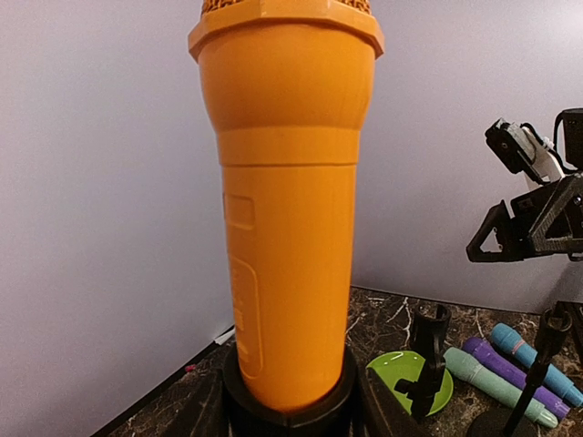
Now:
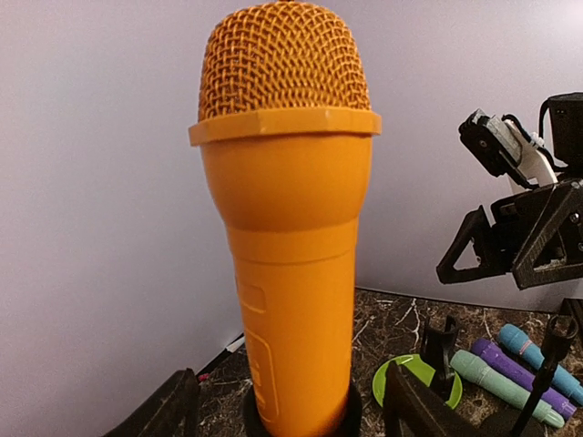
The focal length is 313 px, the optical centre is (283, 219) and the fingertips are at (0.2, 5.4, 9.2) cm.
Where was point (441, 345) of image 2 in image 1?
[431, 333]
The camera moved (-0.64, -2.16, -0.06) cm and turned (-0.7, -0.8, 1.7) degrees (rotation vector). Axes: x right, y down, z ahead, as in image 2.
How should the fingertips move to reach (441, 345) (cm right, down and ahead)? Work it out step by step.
Match in image 1: (431, 333)
Lens distortion: too large to triangulate
Depth ≈ 26.2 cm
Right of the camera ≈ 15.4 cm
Down from the camera ≈ 12.3 cm
Offset = (right, down, depth) − fingertips = (15.4, 12.3, 26.2) − (0.2, 5.4, 9.2) = (15.2, 6.9, 17.0) cm
Would the fingertips close on that exact spot? no
